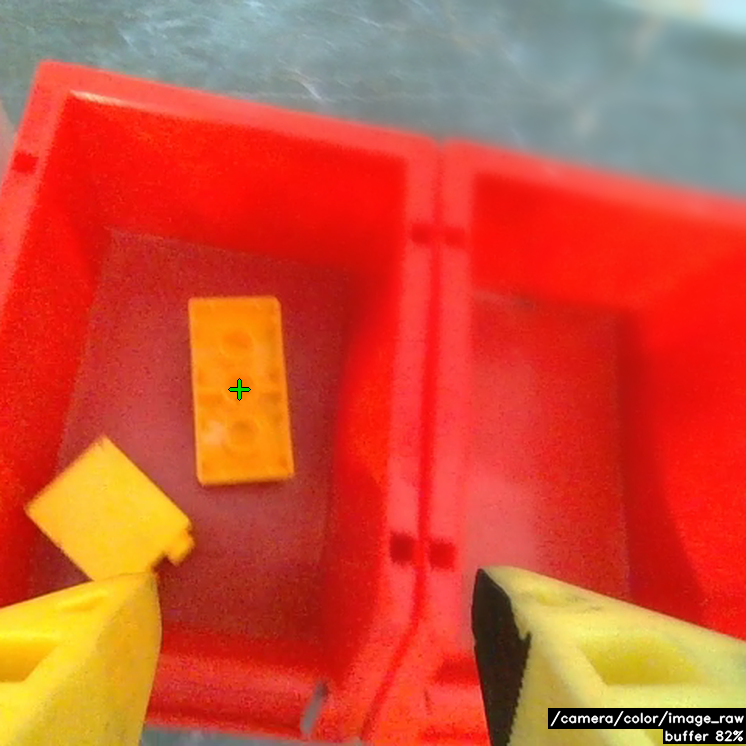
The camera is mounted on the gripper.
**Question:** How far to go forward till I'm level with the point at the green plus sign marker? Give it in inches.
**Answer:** 4.5 in.

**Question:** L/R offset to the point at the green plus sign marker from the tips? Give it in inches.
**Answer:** Left 1.0 in.

